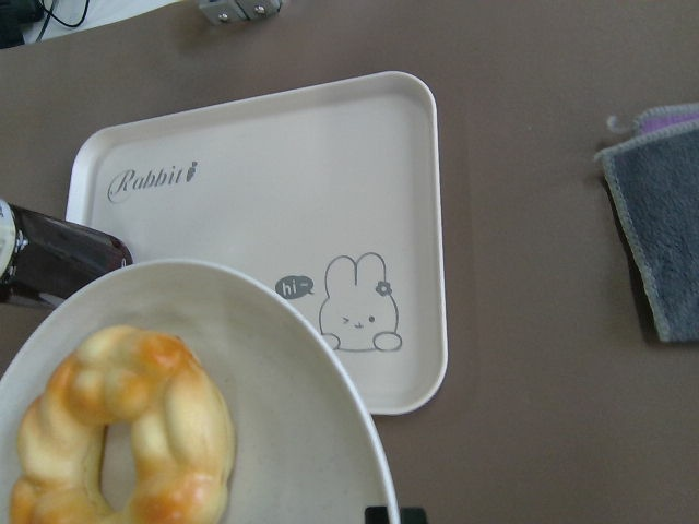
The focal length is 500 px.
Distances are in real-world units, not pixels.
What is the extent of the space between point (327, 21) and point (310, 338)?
289mm

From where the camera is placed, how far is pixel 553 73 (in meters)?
0.315

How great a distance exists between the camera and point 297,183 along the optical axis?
357 mm

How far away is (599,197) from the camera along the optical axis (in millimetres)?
290

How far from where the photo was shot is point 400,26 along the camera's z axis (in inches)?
14.07

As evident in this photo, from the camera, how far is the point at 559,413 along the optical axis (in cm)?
27.4

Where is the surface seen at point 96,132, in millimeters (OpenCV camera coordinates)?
(-215, -108, 427)

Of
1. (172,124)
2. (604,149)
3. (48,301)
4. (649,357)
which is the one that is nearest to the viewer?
(649,357)

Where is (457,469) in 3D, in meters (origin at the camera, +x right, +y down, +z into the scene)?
(0.060, 0.119, 0.285)

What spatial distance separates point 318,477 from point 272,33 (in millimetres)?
339

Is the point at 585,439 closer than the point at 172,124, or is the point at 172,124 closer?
the point at 585,439

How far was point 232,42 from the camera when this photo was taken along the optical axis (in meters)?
0.406

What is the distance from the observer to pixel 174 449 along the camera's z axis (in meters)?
0.172

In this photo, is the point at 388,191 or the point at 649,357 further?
the point at 388,191

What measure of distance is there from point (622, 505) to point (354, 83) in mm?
303

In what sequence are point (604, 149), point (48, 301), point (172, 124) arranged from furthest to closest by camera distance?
point (172, 124) > point (48, 301) > point (604, 149)

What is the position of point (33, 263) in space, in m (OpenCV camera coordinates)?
(-0.200, 0.002, 0.317)

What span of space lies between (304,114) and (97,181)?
7.44 inches

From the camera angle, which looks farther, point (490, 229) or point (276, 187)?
point (276, 187)

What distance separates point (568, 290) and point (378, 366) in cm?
11.9

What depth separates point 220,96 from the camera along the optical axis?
39.8cm

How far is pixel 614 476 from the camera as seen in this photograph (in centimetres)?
26.0

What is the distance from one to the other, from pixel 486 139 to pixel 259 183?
6.34 inches
